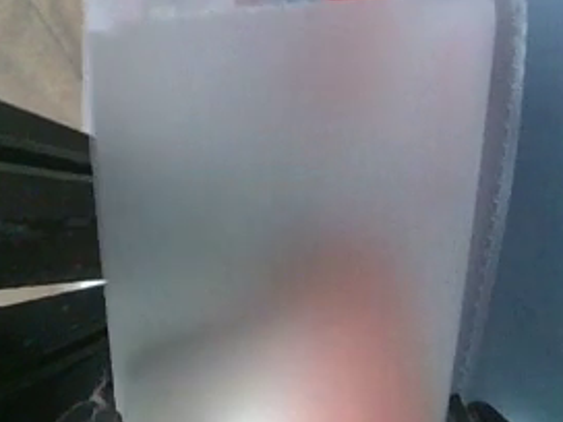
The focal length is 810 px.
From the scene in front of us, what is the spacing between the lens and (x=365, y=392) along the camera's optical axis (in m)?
0.11

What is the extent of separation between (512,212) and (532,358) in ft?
0.06

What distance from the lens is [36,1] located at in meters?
0.24

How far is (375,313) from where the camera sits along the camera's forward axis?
0.10m

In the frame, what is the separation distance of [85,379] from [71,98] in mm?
113

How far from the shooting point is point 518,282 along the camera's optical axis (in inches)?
4.22

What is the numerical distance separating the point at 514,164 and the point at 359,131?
0.02 metres

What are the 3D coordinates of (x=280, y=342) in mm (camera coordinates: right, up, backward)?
(0, -17, -109)

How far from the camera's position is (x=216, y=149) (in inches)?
3.87

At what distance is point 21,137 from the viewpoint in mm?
118

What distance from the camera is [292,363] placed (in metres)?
0.11

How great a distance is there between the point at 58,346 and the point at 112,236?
3.7 cm

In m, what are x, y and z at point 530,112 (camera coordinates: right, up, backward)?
(0.031, 0.012, -0.102)

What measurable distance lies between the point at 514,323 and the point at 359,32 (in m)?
0.04

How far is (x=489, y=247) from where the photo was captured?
10.8 centimetres

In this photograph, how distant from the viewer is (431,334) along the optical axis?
0.10m

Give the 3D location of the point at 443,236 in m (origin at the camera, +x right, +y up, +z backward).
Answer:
(0.020, -0.003, -0.100)
